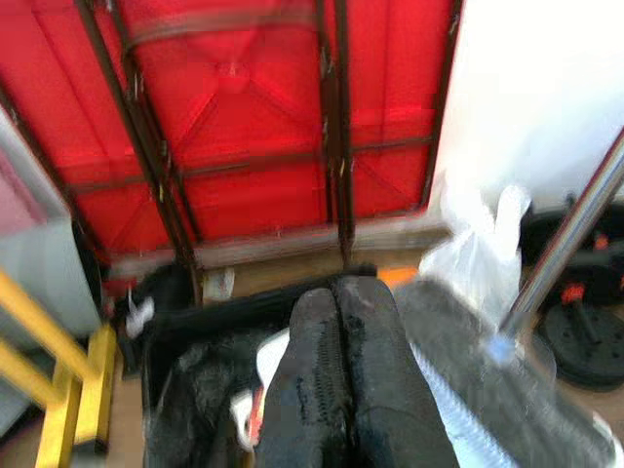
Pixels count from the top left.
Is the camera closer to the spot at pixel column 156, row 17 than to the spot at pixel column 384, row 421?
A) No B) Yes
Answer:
A) No
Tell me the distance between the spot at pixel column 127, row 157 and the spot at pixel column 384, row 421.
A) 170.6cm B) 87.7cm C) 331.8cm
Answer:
B) 87.7cm
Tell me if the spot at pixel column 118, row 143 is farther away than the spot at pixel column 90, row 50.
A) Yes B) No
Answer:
A) Yes
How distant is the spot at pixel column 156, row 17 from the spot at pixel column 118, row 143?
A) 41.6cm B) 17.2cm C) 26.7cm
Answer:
C) 26.7cm
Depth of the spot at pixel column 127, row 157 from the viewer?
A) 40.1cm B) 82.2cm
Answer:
B) 82.2cm
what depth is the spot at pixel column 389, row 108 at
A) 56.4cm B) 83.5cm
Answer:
B) 83.5cm
